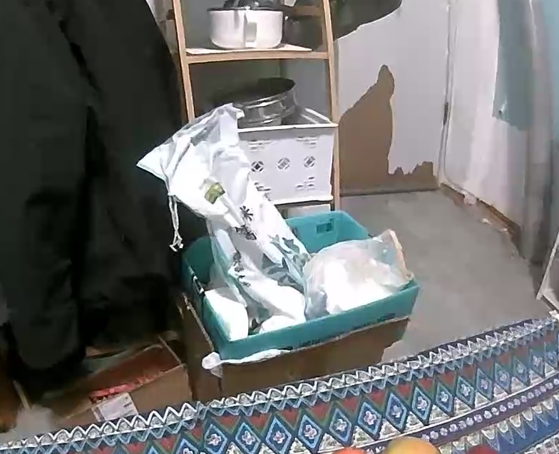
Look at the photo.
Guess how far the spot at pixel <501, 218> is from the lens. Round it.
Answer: 178cm
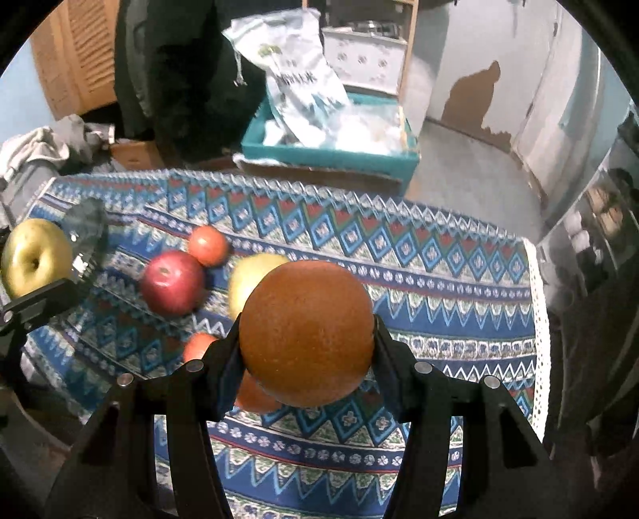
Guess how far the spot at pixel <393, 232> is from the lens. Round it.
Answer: 30cm
